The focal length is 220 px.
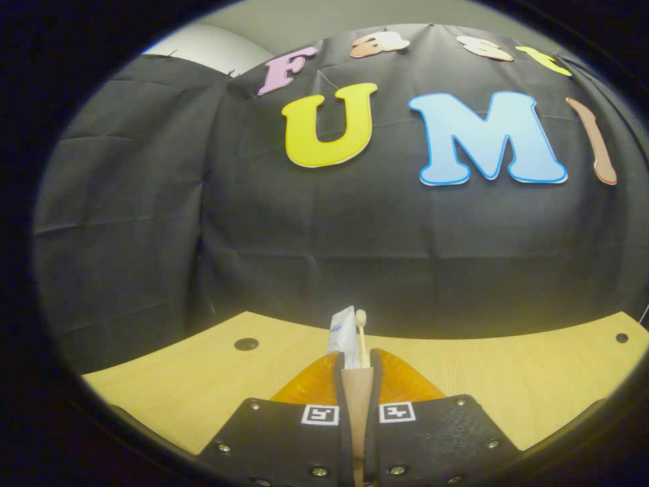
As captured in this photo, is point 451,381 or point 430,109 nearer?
point 451,381

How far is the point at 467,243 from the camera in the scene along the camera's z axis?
357 mm

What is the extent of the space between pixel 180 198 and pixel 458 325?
938 millimetres

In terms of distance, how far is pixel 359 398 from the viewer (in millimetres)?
76

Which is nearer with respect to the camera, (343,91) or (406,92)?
(406,92)

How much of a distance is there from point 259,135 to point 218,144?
24.1 centimetres

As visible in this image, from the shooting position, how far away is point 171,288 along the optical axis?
2.045 ft

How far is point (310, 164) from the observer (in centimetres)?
52.0

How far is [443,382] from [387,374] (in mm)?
255

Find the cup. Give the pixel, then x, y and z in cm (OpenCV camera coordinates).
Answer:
[357, 396], at (1.2, 8.0, 7.7)

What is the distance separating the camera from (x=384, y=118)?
430 mm

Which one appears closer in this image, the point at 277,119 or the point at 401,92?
the point at 401,92

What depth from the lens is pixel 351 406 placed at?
0.070 m

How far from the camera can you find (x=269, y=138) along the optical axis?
585 mm

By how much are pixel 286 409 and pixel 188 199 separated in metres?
0.834

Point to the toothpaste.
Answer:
[341,330]

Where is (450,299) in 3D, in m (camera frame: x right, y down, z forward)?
(0.252, 0.131, 0.375)

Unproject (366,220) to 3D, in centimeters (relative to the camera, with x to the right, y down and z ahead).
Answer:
(8.9, -5.7, 45.8)

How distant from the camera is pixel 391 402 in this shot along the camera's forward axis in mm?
66
